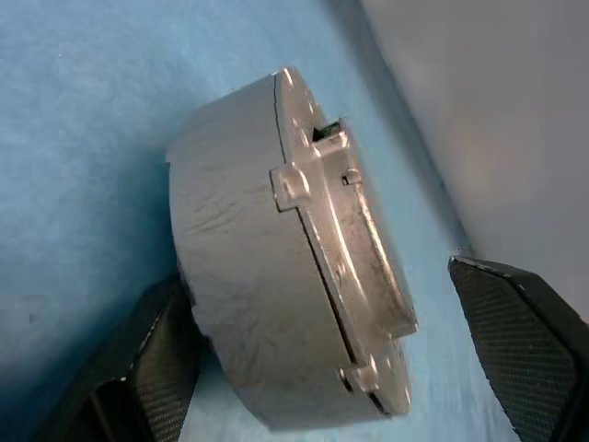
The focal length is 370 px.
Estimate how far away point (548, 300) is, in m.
0.070
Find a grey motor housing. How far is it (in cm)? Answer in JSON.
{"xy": [304, 308], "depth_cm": 7.0}
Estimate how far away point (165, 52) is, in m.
0.125
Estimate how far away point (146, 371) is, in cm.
6.5
